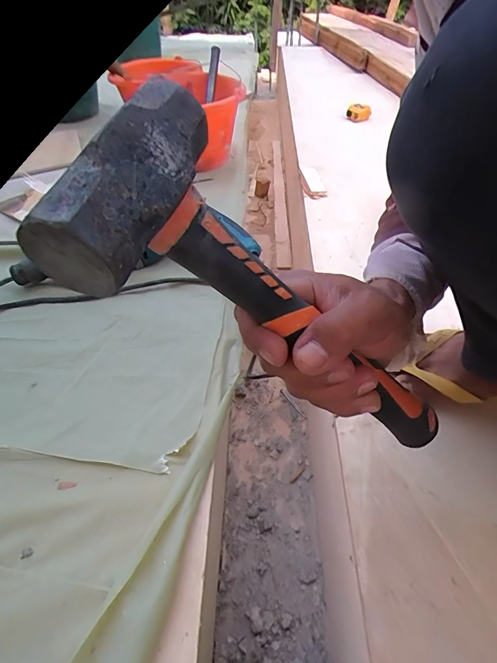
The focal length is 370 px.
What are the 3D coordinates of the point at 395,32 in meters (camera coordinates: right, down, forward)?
(0.827, -1.676, 2.047)

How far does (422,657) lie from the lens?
290 millimetres

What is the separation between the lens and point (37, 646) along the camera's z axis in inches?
11.54

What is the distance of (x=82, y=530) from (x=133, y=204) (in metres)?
0.349

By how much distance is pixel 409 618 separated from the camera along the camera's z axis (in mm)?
309

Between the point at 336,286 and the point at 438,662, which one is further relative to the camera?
the point at 438,662

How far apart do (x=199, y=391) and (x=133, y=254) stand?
344mm

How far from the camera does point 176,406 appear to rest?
44.9 cm

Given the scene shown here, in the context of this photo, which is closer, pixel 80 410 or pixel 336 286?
pixel 336 286

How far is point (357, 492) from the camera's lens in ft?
1.250

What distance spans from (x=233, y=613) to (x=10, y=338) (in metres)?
0.511

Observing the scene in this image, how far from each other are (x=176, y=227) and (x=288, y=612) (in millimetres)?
574

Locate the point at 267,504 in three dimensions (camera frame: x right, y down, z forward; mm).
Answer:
(32, 291, 614)

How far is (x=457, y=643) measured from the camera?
11.66 inches

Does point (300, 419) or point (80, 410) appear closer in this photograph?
point (80, 410)

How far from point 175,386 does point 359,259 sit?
413mm

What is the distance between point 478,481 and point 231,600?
1.246ft

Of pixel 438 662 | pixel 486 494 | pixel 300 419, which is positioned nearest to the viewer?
pixel 438 662

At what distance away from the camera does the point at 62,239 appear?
118mm

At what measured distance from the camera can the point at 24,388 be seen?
0.482 m

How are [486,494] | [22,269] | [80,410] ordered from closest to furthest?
[486,494], [80,410], [22,269]

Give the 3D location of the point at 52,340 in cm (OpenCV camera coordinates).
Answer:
(-29.4, 1.3, 54.9)

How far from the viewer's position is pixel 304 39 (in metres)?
2.198
